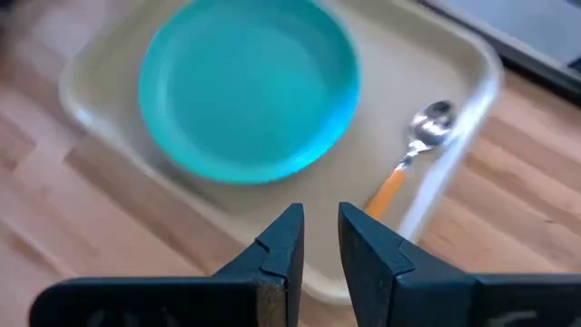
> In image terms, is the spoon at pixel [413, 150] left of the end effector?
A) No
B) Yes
A
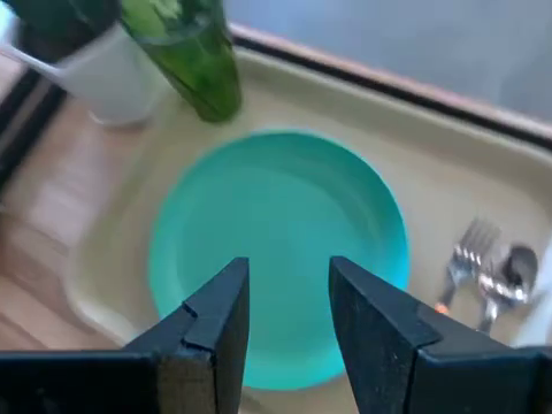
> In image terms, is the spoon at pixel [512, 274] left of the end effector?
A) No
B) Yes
A
